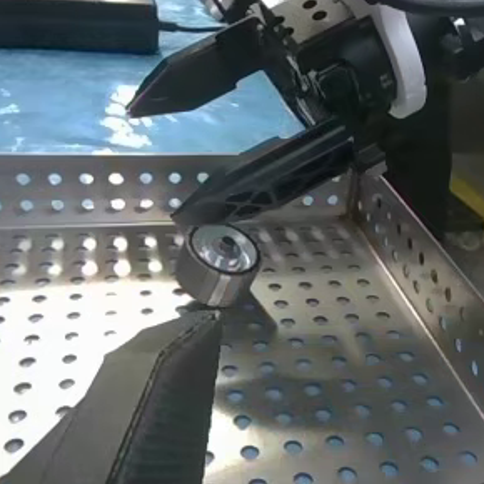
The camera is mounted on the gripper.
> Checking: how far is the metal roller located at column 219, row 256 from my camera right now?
It's 0.279m away.
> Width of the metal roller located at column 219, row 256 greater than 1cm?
yes
